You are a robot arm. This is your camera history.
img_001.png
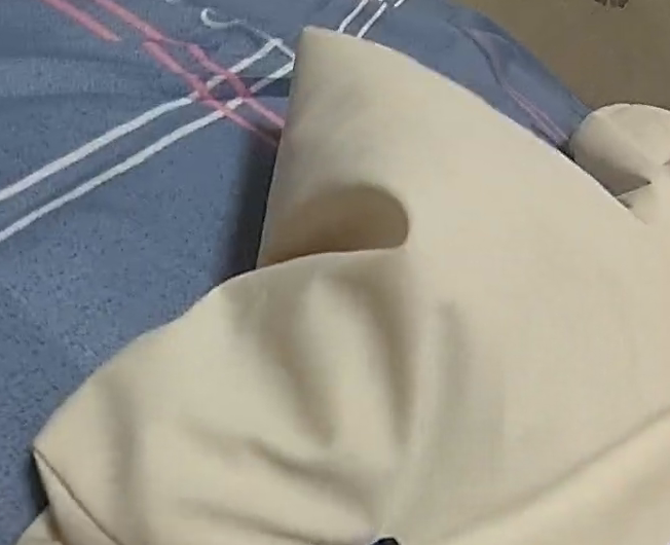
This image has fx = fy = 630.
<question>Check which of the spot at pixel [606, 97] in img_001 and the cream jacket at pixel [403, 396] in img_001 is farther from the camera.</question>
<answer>spot at pixel [606, 97] in img_001</answer>
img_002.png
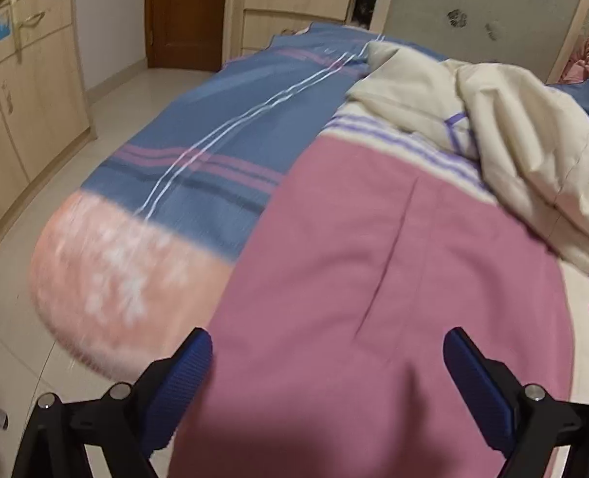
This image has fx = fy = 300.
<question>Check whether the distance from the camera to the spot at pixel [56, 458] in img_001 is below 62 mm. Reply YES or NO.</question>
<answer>NO</answer>
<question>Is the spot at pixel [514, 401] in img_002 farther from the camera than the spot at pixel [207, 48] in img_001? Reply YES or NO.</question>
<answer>NO</answer>
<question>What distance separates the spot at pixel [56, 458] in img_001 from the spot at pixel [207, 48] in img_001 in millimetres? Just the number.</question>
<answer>206</answer>
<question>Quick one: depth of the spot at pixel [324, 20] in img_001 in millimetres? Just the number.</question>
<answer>407</answer>
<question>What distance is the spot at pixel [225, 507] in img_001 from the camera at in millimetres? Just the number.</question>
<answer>106</answer>
